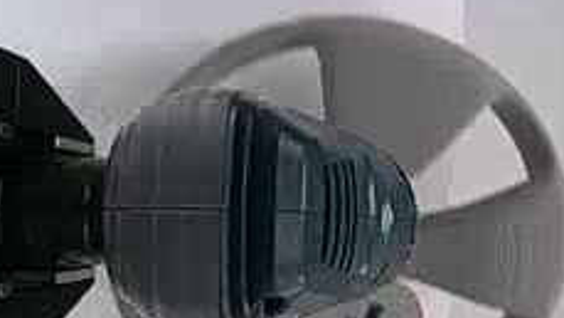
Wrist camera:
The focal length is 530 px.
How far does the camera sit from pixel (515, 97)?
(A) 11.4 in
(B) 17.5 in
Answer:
(A) 11.4 in
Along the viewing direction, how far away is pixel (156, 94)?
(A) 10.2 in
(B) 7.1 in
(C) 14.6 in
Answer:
(C) 14.6 in
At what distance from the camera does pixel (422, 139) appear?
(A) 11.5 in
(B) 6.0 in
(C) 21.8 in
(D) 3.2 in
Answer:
(A) 11.5 in
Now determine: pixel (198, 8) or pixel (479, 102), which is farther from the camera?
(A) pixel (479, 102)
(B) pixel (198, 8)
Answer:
(B) pixel (198, 8)
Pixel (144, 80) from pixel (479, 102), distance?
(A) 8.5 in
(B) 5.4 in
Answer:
(A) 8.5 in
